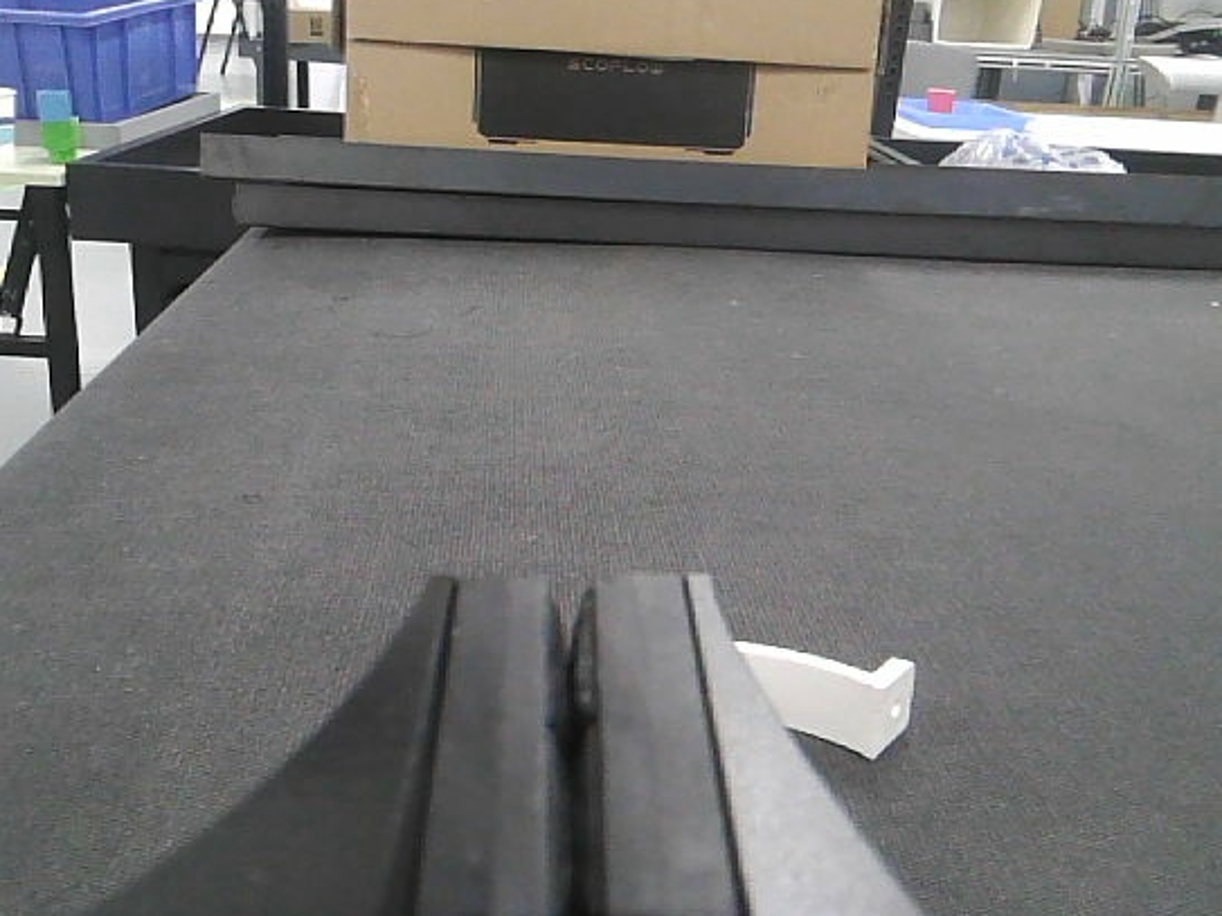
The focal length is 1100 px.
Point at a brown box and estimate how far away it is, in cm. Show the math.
Position in the image: (570, 10)
Edges: (347, 10), (875, 43)
Span in pixels = √((875 - 347)² + (43 - 10)²) = 529 px
Real span ≈ 46.1 cm
Depth = focal length · real span / span in pixels = 1100 · 46.1 / 529 = 95.9 cm
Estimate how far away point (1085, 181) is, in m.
0.981
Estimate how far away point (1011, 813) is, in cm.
32.9
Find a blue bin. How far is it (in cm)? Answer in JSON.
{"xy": [115, 46], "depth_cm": 158.6}
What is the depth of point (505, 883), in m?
0.071
